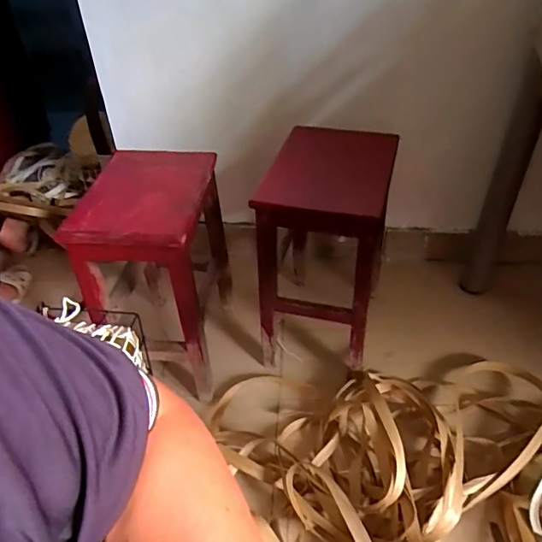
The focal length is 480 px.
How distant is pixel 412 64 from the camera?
1229 millimetres

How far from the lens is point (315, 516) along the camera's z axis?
83.2cm

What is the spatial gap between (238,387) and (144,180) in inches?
19.67

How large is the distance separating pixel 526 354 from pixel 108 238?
1.01m

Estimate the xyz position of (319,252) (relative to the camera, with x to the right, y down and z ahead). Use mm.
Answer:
(154, -58, 1542)

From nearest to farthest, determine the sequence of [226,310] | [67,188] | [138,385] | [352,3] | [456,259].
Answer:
[138,385] → [352,3] → [226,310] → [456,259] → [67,188]

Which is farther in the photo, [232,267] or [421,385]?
[232,267]

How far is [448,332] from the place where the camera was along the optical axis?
1305 millimetres

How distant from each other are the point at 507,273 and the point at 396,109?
0.57 metres

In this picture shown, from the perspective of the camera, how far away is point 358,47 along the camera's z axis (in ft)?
3.69

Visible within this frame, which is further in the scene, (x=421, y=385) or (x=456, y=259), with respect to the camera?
(x=456, y=259)

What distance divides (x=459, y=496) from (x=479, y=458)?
0.408 feet

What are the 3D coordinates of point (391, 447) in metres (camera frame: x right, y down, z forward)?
(0.221, 0.325, 0.892)

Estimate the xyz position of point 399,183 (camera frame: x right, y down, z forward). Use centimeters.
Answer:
(39.2, -26.7, 147.6)

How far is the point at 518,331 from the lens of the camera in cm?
125.1

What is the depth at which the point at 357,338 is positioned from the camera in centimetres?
102.4

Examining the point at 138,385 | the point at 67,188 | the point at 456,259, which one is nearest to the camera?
the point at 138,385

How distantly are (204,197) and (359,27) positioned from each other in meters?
0.55

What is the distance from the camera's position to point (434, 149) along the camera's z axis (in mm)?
1413

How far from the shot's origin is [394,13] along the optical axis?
3.632ft

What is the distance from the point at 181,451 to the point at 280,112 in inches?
42.97

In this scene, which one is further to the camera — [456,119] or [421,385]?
[456,119]

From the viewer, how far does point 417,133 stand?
1.38 m
